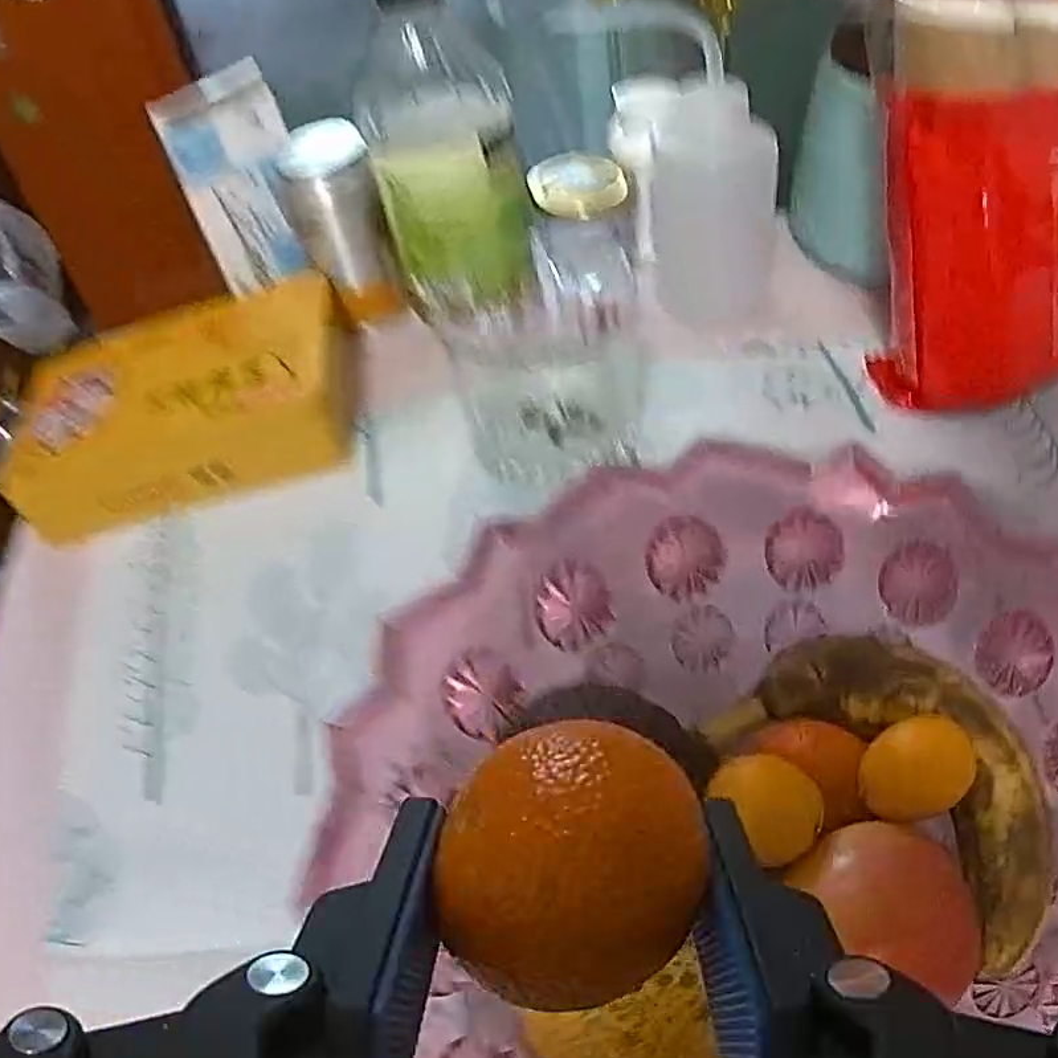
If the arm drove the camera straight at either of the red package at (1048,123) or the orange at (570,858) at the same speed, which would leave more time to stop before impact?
The red package

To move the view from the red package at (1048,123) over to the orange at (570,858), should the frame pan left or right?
Left

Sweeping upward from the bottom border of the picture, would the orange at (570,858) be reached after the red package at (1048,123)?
No

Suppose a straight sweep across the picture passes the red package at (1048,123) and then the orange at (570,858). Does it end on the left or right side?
Left

